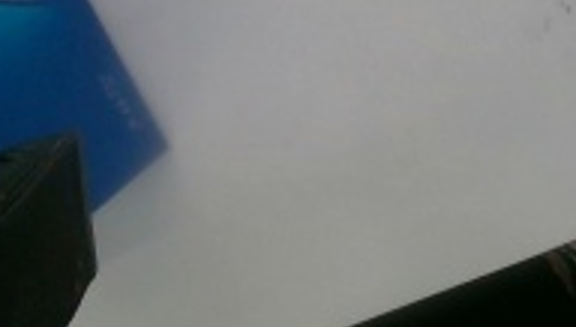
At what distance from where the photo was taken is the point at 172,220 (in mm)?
385

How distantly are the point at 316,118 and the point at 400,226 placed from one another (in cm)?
7.8

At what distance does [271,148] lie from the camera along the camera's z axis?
0.366m

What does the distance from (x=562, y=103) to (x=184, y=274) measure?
23.6 cm

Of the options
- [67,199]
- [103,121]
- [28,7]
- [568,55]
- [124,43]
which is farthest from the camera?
[124,43]

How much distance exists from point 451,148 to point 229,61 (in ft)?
0.428

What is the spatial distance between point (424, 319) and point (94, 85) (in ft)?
0.987

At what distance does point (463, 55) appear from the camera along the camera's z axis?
34.0 cm

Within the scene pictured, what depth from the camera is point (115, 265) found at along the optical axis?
398mm

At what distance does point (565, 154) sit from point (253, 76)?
0.575ft

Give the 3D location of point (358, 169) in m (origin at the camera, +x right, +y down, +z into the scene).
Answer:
(0.040, 0.003, 0.364)

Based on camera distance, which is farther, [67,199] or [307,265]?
[307,265]

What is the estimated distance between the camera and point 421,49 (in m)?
0.342

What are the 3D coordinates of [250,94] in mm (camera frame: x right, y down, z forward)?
(-20, -38, 358)

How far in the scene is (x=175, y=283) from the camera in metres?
0.397

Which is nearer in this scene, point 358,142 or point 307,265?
point 358,142

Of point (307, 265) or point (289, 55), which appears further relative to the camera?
point (307, 265)

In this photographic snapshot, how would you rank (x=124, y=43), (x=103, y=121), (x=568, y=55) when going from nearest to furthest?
(x=103, y=121)
(x=568, y=55)
(x=124, y=43)

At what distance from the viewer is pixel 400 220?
370 mm

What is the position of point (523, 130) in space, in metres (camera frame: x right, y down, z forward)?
(0.128, -0.018, 0.348)

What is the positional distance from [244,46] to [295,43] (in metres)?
0.028

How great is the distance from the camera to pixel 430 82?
346 mm

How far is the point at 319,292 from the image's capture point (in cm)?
38.8
